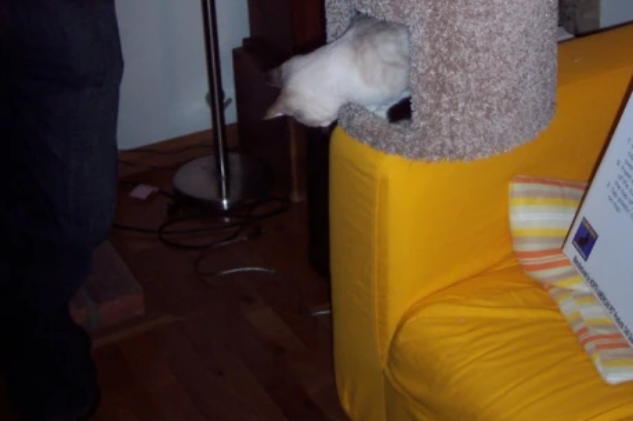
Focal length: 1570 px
**Work out how far the striped pillow is from the camera's viewpoint. (in m)**
2.14 m

**The point at (21,39) or the point at (237,242): which one is farther away from the camera?**
the point at (237,242)

**Measure the straight-line distance from the striped pillow at pixel (560,276) to the point at (355,385). (in m)**
0.36 m

**Give me the direct distance from the point at (237,242) to the point at (21,39). (in m)**
0.93 m

**Where along the depth axis is the point at (43,253), counting from the camera? (in m)**
2.37 m

**Depth reading at the point at (355,385)? (in m)**
2.27 m

